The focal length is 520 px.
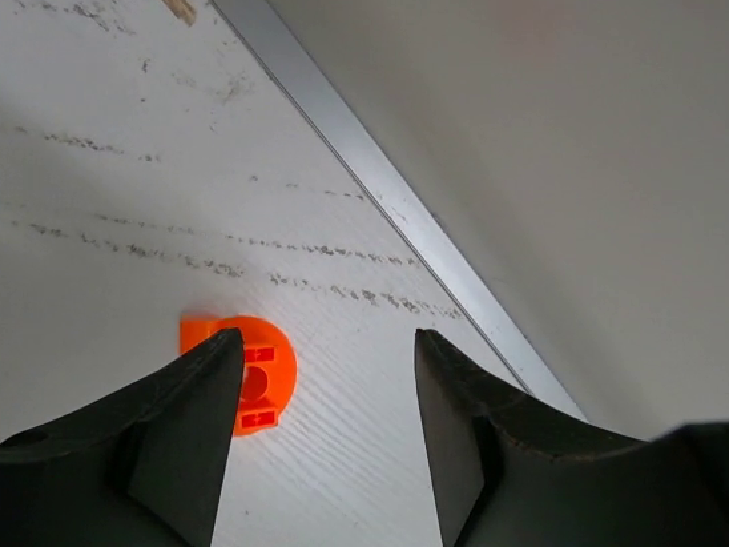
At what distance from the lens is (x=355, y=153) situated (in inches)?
9.31

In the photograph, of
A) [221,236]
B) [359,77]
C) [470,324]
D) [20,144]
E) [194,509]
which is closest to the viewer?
[194,509]

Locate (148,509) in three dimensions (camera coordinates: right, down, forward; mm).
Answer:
(-34, 37, 79)

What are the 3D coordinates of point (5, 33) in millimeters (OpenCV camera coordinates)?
(-112, -75, 158)

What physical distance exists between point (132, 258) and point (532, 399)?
0.143 metres

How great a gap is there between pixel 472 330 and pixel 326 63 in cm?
14.5

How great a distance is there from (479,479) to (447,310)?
179 mm

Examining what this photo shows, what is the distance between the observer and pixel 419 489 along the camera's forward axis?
25.1 cm

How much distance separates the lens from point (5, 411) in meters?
0.160

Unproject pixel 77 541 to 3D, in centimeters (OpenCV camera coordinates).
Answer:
(-3.4, 3.2, 6.0)

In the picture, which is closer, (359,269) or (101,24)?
(101,24)

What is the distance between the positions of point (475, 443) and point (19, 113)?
0.168m

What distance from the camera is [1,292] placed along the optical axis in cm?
15.9

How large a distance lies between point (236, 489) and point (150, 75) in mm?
158

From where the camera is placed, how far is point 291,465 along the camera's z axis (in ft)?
0.704

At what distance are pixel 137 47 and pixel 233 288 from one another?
9.1 centimetres

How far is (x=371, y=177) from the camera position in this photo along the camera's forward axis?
24.3cm

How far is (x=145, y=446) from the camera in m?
0.078

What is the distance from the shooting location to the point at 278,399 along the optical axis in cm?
20.4

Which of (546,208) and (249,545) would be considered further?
(546,208)

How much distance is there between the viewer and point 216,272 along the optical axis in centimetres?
19.5

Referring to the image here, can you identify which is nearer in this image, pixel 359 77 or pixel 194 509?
pixel 194 509

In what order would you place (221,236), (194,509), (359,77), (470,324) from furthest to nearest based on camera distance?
(470,324), (359,77), (221,236), (194,509)
